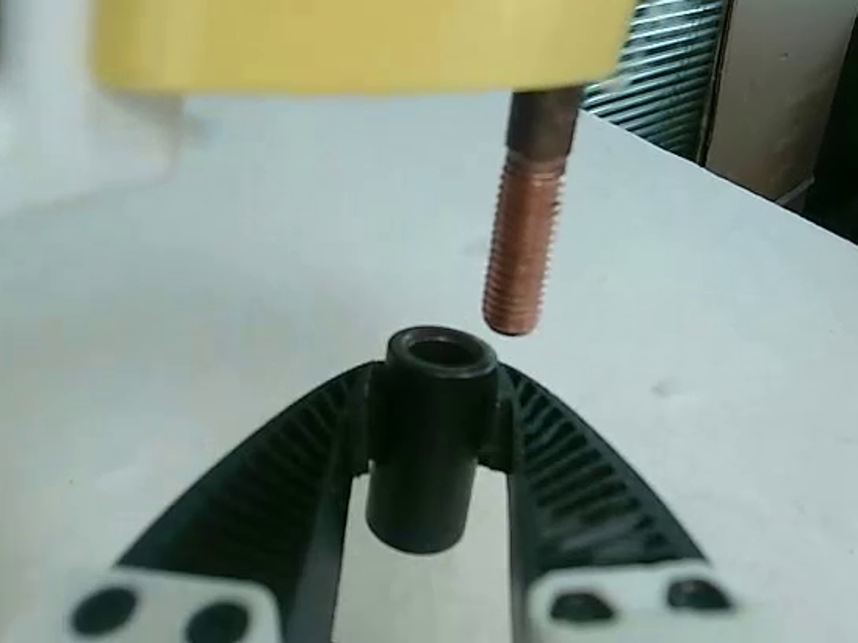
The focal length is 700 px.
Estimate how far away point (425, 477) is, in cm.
12.5
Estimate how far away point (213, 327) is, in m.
0.337
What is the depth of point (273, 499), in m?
0.093
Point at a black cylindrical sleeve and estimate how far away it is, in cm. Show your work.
Location: (432, 463)
Opposite edges: (390, 546), (457, 331)
Span in pixels = sqrt((457 - 390)^2 + (546 - 331)^2) = 225 px
Real span ≈ 4.2 cm
Distance from the camera = focal length * real span / span in pixels = 700 * 4.2 / 225 = 13.1 cm
